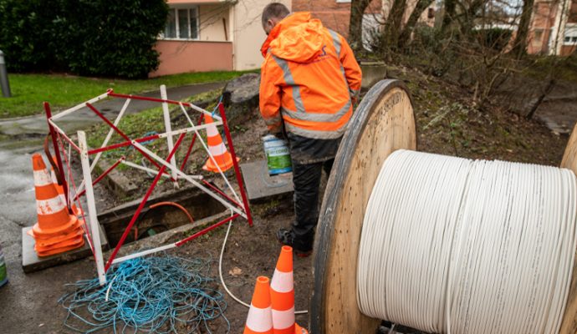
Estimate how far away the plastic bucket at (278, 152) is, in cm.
386.1
